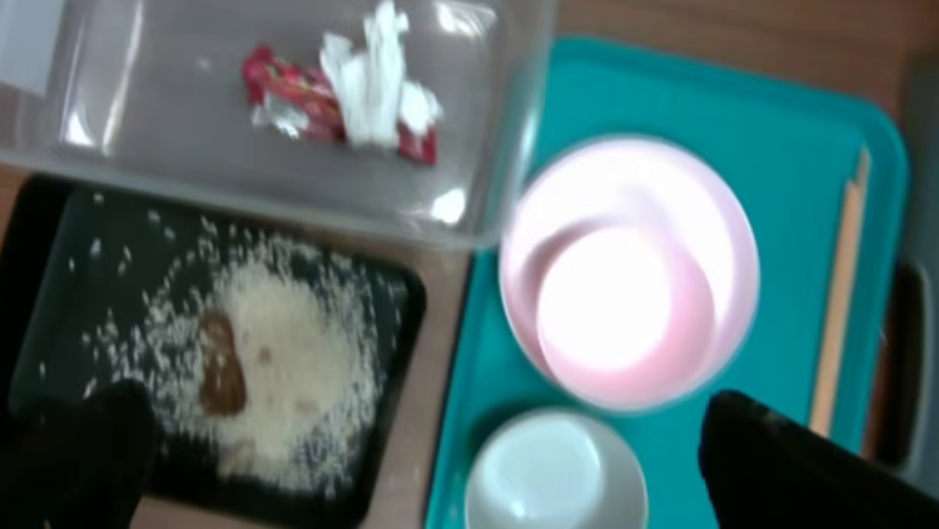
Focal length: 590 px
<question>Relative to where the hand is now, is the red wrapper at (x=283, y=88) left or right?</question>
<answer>left</answer>
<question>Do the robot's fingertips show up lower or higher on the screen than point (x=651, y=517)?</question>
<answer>higher</answer>
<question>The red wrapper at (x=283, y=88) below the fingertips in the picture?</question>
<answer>no</answer>
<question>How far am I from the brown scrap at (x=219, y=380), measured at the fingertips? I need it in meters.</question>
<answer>0.341 meters</answer>
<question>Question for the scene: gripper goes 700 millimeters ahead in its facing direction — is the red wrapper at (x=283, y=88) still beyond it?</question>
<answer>no</answer>
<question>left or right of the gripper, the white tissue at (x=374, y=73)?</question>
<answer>left</answer>
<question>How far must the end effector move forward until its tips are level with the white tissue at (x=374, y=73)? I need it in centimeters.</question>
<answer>29.3 centimeters</answer>
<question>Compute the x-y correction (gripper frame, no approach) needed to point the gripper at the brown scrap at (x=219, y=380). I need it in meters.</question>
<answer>left by 0.141 meters; down by 0.208 meters</answer>
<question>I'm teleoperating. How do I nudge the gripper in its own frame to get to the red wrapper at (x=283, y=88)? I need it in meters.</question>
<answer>left by 0.097 meters; down by 0.032 meters; forward by 0.312 meters</answer>
